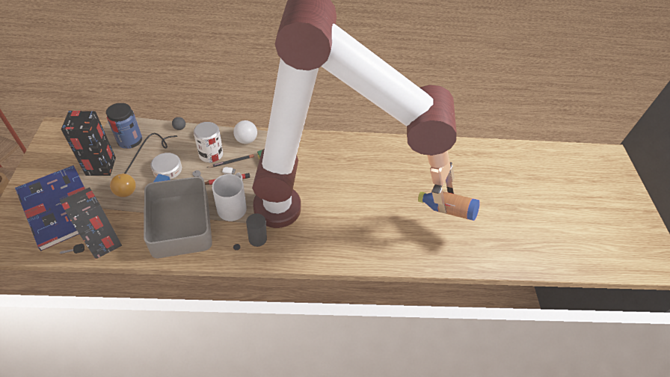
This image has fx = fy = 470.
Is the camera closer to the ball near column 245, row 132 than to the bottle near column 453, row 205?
no

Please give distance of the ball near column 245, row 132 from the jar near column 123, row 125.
0.35m

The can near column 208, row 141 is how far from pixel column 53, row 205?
0.45m

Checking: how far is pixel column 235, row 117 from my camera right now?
2.80m

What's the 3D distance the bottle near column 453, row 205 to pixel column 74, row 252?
1.00m

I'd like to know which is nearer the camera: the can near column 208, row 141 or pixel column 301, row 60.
pixel column 301, row 60

